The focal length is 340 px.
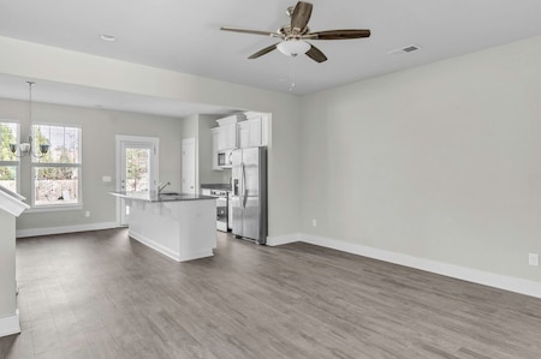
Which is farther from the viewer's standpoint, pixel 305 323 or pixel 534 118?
pixel 534 118

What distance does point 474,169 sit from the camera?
4.13 m

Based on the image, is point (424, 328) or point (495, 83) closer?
point (424, 328)

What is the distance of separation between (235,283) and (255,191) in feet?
7.82

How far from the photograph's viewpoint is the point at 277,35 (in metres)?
2.70

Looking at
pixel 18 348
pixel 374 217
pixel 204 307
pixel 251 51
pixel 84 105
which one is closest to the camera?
pixel 18 348

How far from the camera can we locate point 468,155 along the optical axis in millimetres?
4173

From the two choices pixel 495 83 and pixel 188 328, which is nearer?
pixel 188 328

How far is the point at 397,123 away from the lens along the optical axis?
4904 millimetres

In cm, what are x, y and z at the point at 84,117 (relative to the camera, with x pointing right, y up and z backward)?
(-401, 136, -747)

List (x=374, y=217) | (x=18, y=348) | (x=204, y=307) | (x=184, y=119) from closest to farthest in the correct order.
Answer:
(x=18, y=348), (x=204, y=307), (x=374, y=217), (x=184, y=119)

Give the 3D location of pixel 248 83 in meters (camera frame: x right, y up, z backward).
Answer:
(-0.36, 1.57, -5.53)

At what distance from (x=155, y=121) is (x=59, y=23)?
5190 mm

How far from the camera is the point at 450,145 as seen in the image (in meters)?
4.34

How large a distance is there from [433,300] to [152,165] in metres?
6.89

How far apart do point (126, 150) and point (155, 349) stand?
250 inches

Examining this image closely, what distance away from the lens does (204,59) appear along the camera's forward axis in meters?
4.34

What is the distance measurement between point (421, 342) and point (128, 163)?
7.26 metres

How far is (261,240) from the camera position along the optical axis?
20.3 feet

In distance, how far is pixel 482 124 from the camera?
13.2 ft

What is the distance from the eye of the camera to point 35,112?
6.91m

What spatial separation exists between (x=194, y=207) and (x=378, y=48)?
3375mm

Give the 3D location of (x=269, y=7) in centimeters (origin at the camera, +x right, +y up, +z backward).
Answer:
(0, 150, -294)
